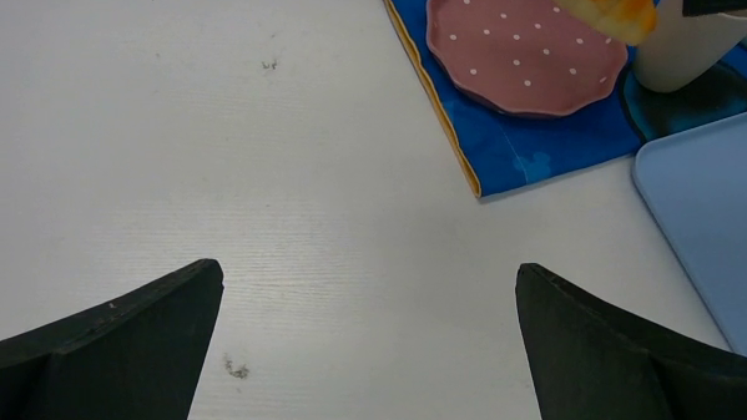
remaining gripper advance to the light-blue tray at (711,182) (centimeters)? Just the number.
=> 21.8
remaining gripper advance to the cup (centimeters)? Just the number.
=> 29.2
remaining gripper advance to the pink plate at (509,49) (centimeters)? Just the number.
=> 33.7
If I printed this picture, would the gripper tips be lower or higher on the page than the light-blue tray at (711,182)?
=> lower
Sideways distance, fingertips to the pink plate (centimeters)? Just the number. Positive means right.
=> 12.3
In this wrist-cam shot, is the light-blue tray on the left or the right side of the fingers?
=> right
